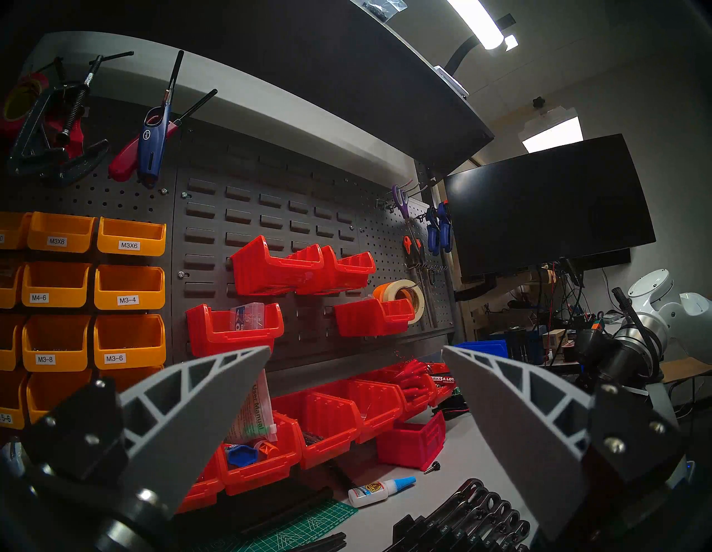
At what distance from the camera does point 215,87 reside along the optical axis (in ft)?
2.184

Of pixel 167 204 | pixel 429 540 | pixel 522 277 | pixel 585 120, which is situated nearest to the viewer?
pixel 429 540

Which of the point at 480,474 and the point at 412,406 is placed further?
the point at 412,406

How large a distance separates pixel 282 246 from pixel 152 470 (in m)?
0.561

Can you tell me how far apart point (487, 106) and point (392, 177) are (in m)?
1.385

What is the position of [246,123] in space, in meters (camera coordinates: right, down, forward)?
(-0.306, -0.434, 0.714)

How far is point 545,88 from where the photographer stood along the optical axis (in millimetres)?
1615

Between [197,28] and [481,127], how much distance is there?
2.884ft

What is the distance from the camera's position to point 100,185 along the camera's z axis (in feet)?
1.214

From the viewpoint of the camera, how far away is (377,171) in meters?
1.085

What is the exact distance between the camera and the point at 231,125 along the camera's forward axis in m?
0.681

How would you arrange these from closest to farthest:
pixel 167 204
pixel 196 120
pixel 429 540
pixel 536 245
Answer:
pixel 429 540 < pixel 167 204 < pixel 196 120 < pixel 536 245

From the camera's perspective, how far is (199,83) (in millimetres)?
634

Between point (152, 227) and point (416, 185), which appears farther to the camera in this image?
point (416, 185)

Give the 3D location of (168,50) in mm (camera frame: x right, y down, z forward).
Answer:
(-512, -620, 577)

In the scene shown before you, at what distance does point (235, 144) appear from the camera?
0.561 m

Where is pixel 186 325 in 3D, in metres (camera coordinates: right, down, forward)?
(-0.283, 0.082, 0.429)

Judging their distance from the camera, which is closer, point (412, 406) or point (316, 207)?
point (412, 406)

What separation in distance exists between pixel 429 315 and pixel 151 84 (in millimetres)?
1037

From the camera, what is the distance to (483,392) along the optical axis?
8.3 cm

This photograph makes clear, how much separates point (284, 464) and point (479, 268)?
74.6 cm

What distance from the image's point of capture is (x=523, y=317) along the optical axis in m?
1.477

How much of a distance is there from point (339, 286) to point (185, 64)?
753 mm
